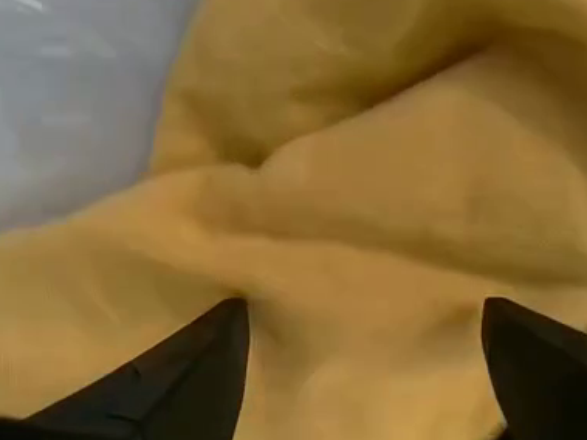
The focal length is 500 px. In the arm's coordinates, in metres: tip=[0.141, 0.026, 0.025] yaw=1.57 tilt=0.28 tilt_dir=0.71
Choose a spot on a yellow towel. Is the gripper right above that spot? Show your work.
Yellow towel: pixel (460, 124)
Spot straight below the gripper: (359, 282)
Gap right in the image ≈ 0.024 m
Gap up in the image ≈ 0.034 m
Image right, in the arm's axes = (cos(yaw), sin(yaw)) = (cos(1.57), sin(1.57)) = (0.001, 1.000)
Image up, in the arm's axes = (-sin(yaw), cos(yaw)) = (-1.000, 0.001)
Move = gap right × image right + gap up × image up = 0.024 × (0.001, 1.000) + 0.034 × (-1.000, 0.001) = (-0.034, 0.024) m
Goal = tip + move = (0.141, 0.026) + (-0.034, 0.024) = (0.107, 0.050) m
Distance to move = √((-0.034)² + 0.024²) = 0.042 m
Lined up (within 0.02 m)? 0.042 ≥ 0.02, so no
